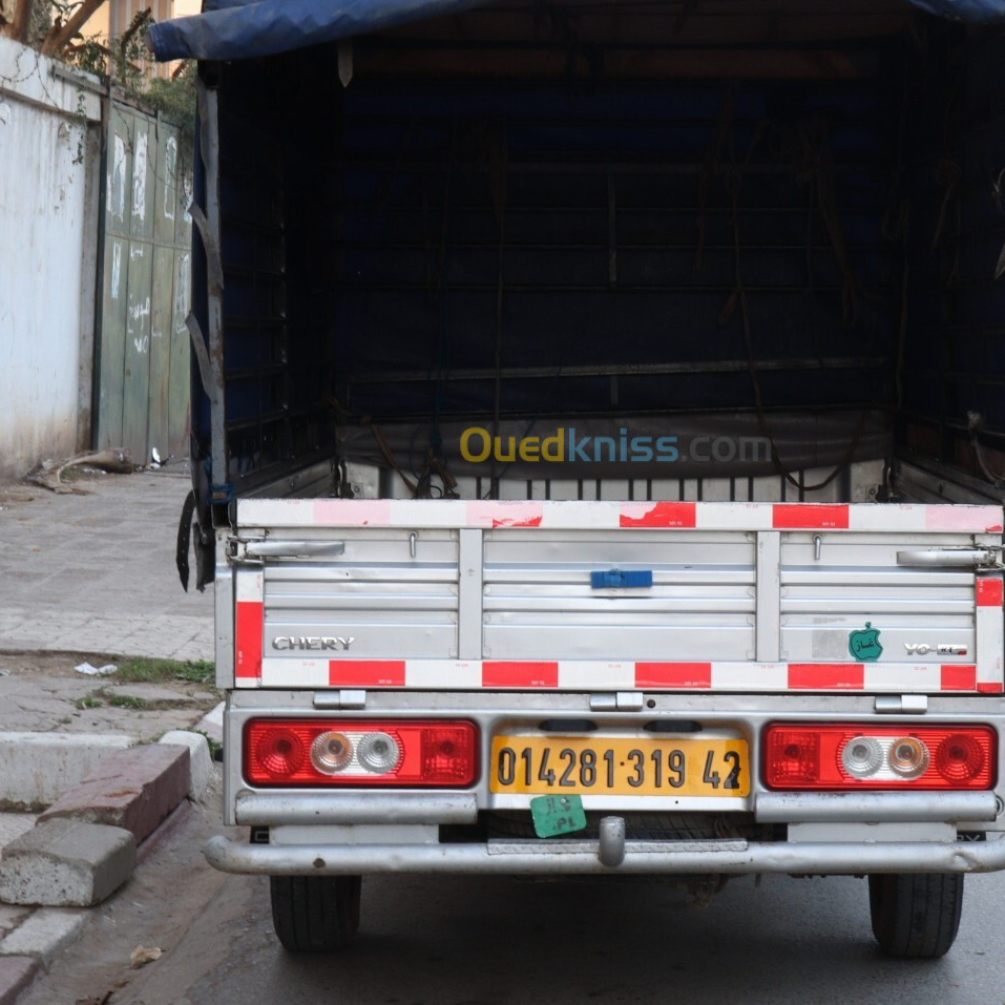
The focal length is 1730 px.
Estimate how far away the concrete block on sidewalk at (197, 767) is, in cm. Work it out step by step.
Endpoints: (167, 731), (202, 797)
Physical span ≈ 25.9 cm
Apparent span = √((202 - 167)² + (797 - 731)²) = 75 px
Distance = focal length × physical span / apparent span = 1730 × 25.9 / 75 = 597.4 cm
